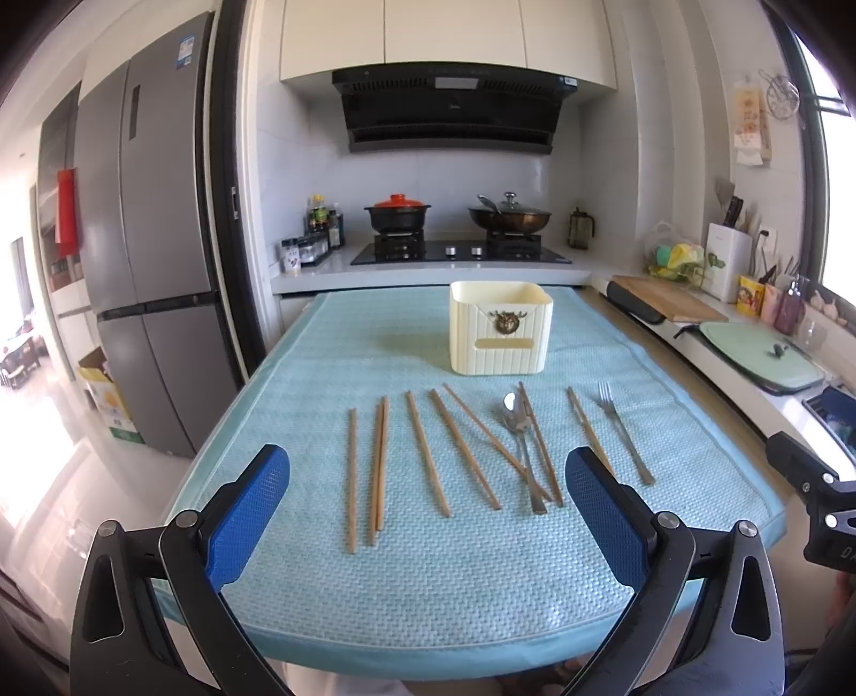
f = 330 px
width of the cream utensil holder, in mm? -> about 159 millimeters
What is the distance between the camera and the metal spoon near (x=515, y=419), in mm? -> about 412 millimeters
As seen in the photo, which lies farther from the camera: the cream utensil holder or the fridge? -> the fridge
